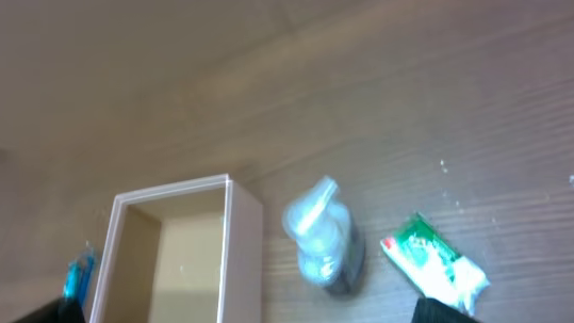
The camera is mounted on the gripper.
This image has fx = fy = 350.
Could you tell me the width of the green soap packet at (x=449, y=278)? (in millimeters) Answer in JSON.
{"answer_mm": 53}

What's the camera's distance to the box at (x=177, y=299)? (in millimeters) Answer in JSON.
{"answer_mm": 503}

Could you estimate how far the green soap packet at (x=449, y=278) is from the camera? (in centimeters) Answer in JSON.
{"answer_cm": 33.4}

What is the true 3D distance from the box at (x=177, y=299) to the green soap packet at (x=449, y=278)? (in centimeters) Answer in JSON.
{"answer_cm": 34.9}

